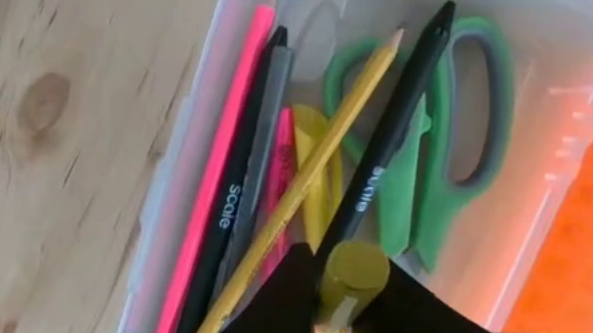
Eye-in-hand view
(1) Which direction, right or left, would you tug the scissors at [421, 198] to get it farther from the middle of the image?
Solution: right
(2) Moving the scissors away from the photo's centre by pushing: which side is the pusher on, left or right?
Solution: left
